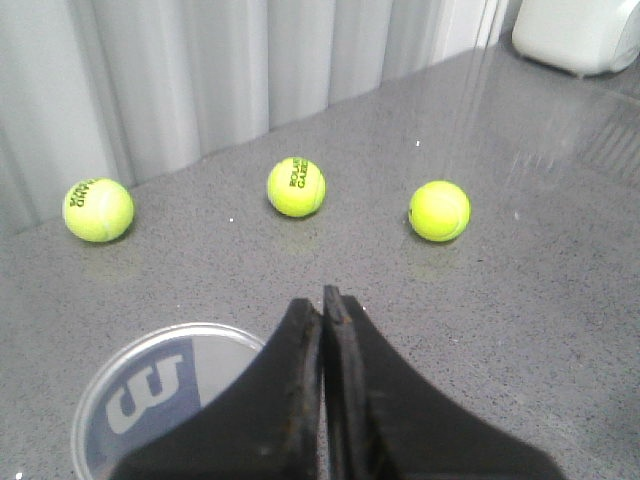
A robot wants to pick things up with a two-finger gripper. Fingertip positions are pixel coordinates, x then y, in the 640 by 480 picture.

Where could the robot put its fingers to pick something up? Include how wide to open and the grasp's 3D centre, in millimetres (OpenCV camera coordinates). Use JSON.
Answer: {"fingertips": [[262, 186], [330, 192]], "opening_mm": 80, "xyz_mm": [-28, -33, 567]}

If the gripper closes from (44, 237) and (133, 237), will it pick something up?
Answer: No

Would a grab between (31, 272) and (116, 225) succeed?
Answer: No

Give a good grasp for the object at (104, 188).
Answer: [[59, 212], [141, 217]]

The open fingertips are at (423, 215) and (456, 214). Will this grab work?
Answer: No

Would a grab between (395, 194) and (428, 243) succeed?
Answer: No

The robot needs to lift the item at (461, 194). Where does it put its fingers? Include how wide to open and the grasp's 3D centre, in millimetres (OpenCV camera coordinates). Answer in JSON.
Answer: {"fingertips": [[404, 214], [475, 215]], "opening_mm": 79, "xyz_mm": [132, -3, 544]}

